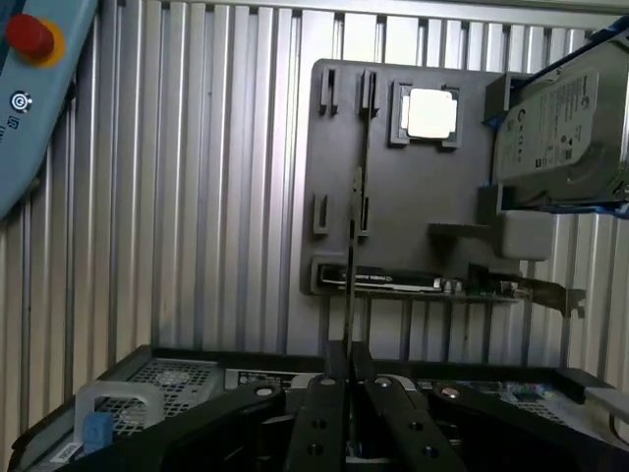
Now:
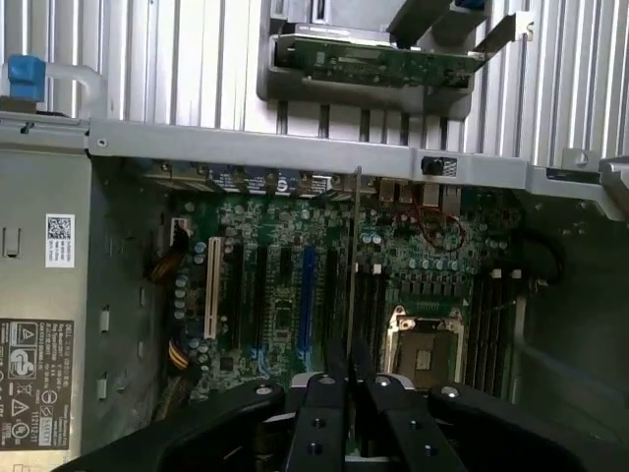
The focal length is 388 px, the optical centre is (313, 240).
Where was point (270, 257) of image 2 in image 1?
hidden
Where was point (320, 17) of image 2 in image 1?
[362, 223]
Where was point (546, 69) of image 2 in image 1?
[599, 247]
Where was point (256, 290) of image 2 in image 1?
out of view
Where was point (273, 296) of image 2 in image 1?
out of view
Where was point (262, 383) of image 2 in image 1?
on the gripper
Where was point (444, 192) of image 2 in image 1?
hidden
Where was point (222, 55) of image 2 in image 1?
[266, 257]
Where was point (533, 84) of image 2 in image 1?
[584, 263]
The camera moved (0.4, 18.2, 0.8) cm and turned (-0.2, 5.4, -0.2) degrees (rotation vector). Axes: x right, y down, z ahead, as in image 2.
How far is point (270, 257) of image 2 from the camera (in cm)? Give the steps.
Same point in image 1: hidden, so can't triangulate
Depth by eye ≈ 34.4 cm
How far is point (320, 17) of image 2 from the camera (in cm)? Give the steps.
Same point in image 1: (362, 223)
Lens distortion: small
Without the rotation = (362, 223) rotated by (0.2, -5.4, 0.2) degrees = (325, 222)
Shift in y = 222 - 17 = 205 px
Pixels from centre = 222 - 240 = -18 px
Depth = (focal length × move down - pixels from centre × move ahead) / shift = (388 × 18.2 - (-18) × 0.8) / 205 = (7061.6 - (-14.4)) / 205 = 7076 / 205 = 34.5 cm
